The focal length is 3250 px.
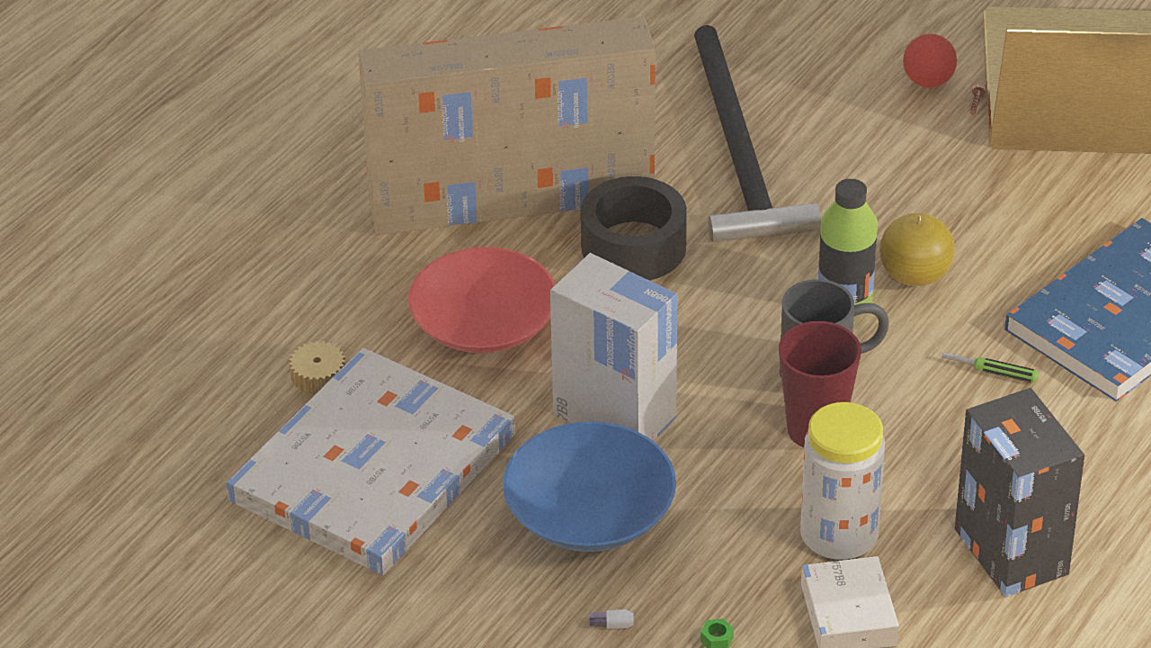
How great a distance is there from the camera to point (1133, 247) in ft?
10.551

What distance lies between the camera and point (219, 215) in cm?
330.3

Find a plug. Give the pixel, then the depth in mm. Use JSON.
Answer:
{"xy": [611, 619], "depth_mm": 2877}

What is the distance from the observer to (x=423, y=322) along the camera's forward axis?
3.151 m

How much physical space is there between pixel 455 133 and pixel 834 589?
63.8 cm

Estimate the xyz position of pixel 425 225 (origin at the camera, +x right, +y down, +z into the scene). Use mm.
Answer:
(-151, -99, 3279)

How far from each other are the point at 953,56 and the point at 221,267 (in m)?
0.801

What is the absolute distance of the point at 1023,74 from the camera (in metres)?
3.238

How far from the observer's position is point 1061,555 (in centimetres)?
290.0

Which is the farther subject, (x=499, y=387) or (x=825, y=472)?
(x=499, y=387)

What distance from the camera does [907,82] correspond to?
3.446 m

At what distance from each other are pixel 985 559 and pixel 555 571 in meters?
0.388

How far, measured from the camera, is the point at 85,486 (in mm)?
3022

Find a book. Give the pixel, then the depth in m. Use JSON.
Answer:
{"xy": [1096, 315], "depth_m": 3.144}

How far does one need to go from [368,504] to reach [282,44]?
72.7cm

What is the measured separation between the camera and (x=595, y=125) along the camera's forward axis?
3.230 metres

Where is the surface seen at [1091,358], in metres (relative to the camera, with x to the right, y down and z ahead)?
(0.492, 0.033, 3.099)
